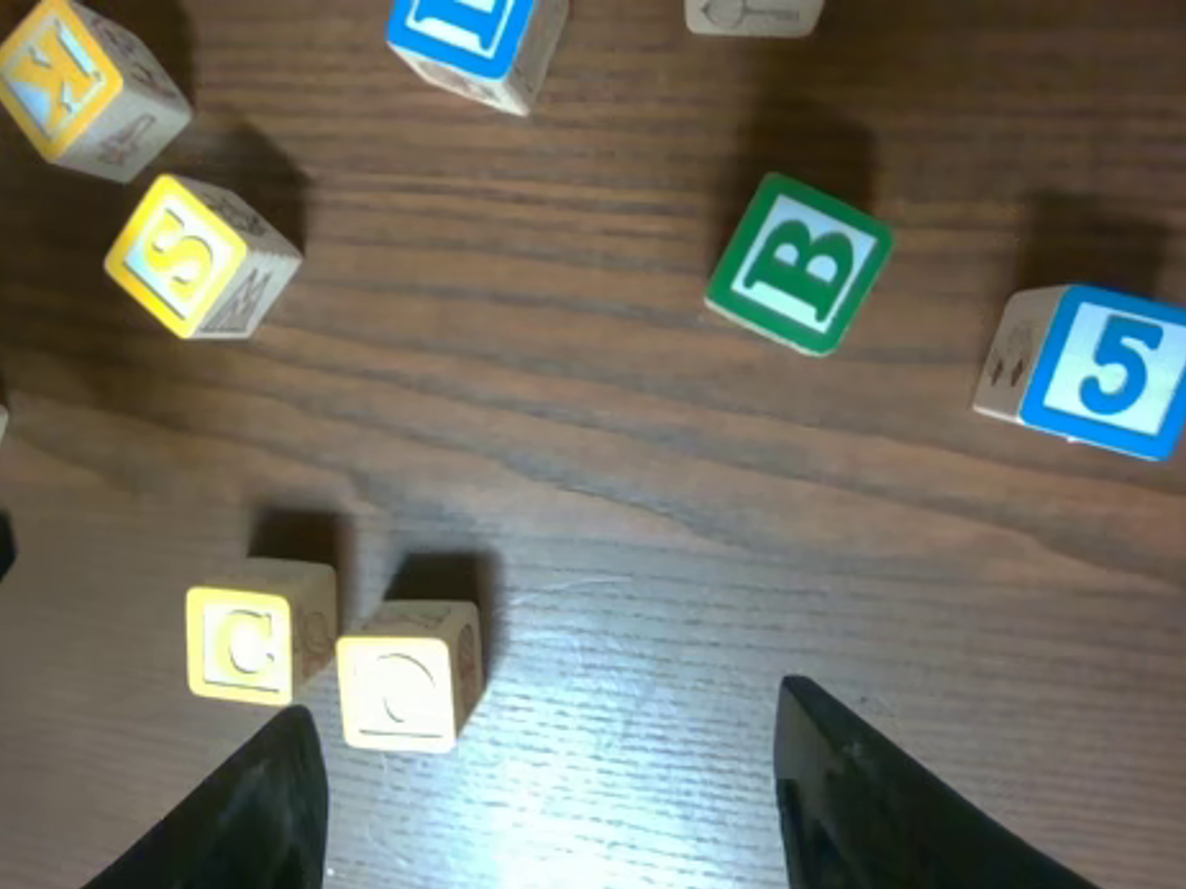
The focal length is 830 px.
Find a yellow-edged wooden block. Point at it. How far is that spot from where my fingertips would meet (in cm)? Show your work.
Where the fingertips would meet: pixel (522, 763), depth: about 9.5 cm
Yellow-edged wooden block: pixel (411, 662), depth: about 20.6 cm
Forward = object depth - fingertip depth = 20.6 - 9.5 = 11.1 cm
Right of the fingertips: about -2.8 cm
Down from the fingertips: about 1.6 cm
Straight-line distance = sqrt(forward^2 + right^2 + down^2) = sqrt(11.1^2 + (-2.8)^2 + 1.6^2) = 11.6 cm
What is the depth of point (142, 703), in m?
0.261
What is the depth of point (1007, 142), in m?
0.192
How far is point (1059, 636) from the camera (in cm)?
20.4
